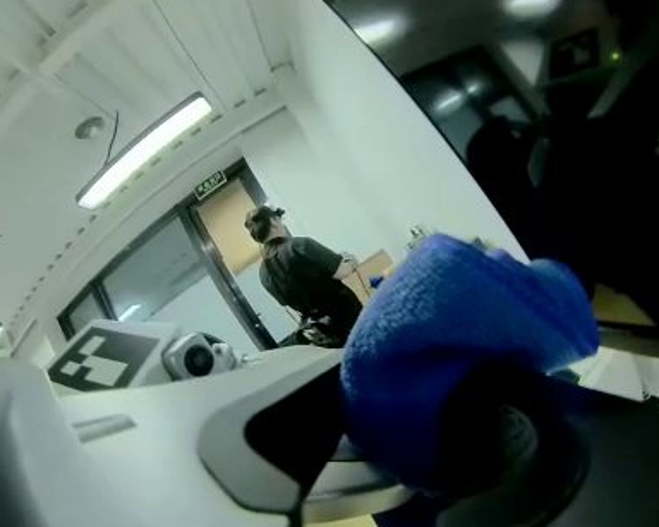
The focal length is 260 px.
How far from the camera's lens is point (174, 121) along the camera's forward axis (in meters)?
1.51

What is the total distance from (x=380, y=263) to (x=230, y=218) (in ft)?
5.30

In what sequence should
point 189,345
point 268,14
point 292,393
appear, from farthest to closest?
1. point 268,14
2. point 189,345
3. point 292,393

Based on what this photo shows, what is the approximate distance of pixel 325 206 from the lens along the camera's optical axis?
2.37 meters

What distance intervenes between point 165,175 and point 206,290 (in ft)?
4.02

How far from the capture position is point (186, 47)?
1407mm

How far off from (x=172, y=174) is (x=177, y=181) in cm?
9.2

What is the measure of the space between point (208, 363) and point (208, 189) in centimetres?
272.8

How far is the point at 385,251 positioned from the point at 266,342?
156.2cm

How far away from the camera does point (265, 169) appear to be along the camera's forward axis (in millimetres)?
2392

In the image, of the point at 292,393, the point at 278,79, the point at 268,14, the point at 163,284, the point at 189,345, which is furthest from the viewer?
the point at 163,284

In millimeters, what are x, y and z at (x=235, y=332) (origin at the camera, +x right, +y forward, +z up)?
(-1005, 2819, -731)

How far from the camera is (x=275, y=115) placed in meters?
2.35

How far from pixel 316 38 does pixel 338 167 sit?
1120 mm

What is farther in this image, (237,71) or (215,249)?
(215,249)

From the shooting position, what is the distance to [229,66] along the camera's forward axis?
1.77 meters

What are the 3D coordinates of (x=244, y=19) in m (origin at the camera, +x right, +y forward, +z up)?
(-0.717, 1.413, 1.668)

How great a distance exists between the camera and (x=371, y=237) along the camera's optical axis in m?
2.35

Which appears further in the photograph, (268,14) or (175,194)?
(175,194)

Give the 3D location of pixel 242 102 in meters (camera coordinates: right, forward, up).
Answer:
(-0.899, 2.246, 1.495)

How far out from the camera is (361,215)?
7.687ft

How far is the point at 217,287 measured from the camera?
2772 millimetres
